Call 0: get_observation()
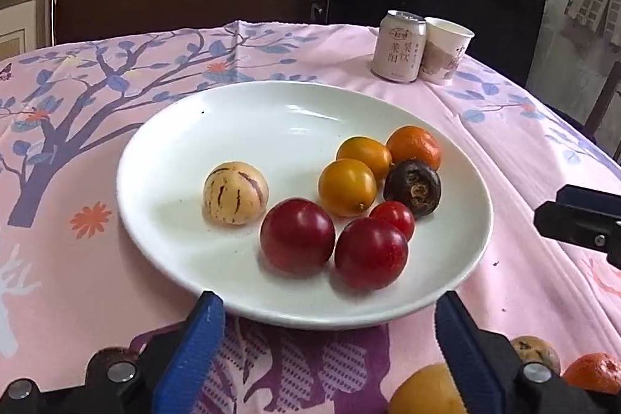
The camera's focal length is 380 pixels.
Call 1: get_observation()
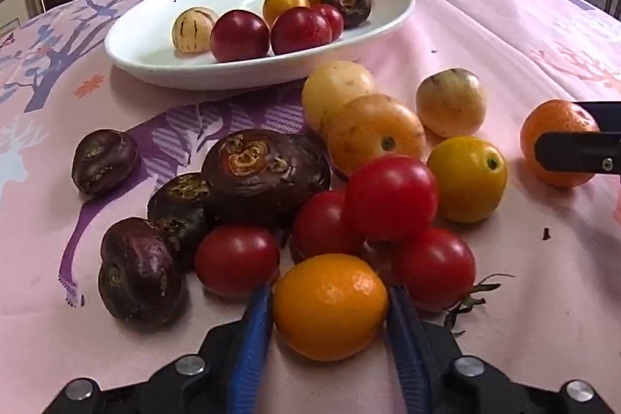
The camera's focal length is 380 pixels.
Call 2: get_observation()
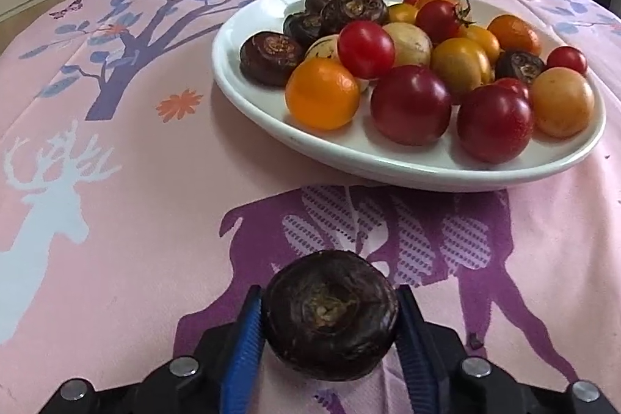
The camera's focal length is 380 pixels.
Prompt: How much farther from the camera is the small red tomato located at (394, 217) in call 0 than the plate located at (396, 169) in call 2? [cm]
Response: 8.0 cm

